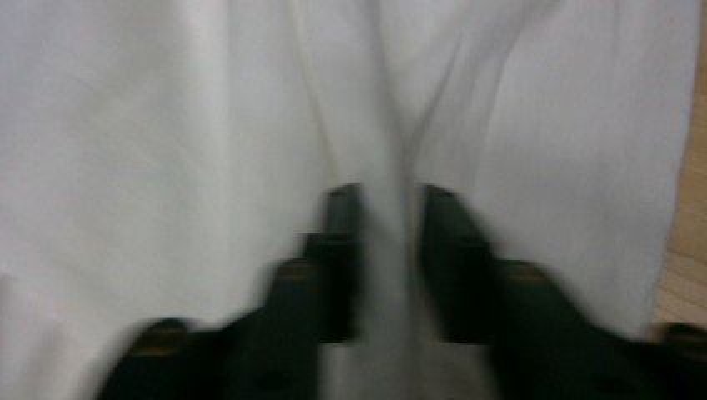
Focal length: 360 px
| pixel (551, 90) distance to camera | 122 mm |
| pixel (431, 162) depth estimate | 118 mm |
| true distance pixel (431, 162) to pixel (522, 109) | 36 mm |
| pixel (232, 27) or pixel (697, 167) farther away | Pixel (232, 27) |
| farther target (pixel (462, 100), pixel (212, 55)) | Pixel (212, 55) |
